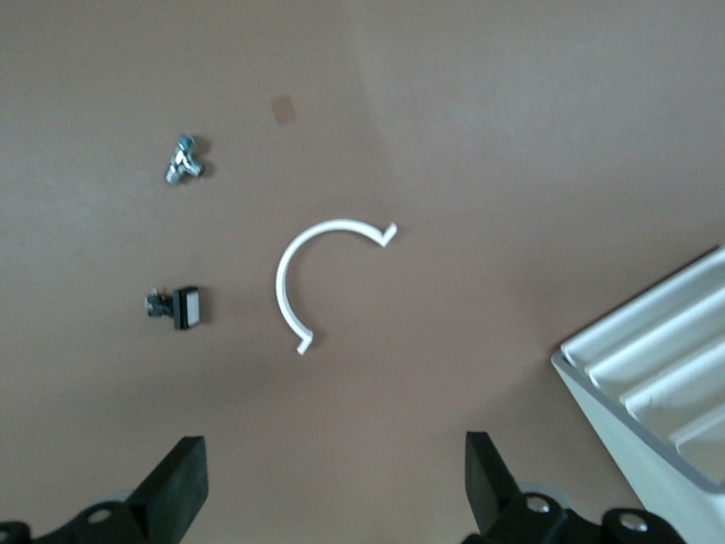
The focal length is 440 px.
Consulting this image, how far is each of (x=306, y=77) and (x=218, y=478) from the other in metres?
0.535

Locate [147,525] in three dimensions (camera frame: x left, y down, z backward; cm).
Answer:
(5.6, 6.4, -11.2)

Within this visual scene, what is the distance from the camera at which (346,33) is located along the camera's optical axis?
50.3cm

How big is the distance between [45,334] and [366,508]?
19.09 inches

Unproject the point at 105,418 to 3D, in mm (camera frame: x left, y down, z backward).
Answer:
(347, 189, -580)

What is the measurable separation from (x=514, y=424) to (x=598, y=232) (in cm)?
27.6

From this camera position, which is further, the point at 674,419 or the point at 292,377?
the point at 292,377

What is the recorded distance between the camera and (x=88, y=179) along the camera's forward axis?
0.525m

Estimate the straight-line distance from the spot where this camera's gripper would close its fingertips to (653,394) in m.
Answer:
0.402

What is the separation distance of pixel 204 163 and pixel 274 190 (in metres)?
0.089

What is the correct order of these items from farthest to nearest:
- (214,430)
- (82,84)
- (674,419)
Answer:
(214,430) > (82,84) > (674,419)

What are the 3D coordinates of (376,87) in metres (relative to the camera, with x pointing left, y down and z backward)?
(-0.012, -0.222, -0.514)

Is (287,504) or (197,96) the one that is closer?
(197,96)

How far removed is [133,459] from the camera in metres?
0.591

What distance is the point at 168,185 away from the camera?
529 mm

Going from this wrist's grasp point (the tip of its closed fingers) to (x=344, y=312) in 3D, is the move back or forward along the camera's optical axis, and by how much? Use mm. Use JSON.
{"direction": "forward", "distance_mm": 398}

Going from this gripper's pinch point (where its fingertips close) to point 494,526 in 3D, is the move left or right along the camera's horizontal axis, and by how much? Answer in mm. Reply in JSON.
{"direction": "right", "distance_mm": 39}

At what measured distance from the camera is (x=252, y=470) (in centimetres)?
59.9

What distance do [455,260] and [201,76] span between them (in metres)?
0.375

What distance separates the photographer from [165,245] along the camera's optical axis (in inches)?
21.32

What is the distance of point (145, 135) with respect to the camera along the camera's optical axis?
0.518m

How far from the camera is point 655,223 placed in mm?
551

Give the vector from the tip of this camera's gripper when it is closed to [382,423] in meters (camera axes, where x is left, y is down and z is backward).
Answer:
(-0.032, 0.135, -0.427)

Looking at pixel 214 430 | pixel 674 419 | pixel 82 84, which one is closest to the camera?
pixel 674 419

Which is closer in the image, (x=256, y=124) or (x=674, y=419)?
(x=674, y=419)

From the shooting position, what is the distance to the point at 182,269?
54.8 cm

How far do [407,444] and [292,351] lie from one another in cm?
20.2
